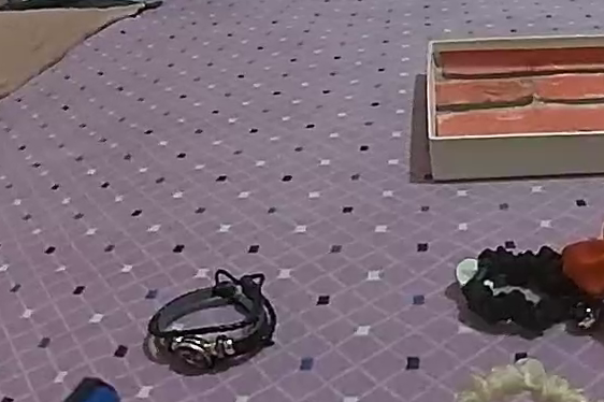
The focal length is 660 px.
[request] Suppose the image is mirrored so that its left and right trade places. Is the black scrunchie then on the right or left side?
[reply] left
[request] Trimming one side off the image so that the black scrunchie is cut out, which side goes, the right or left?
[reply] right
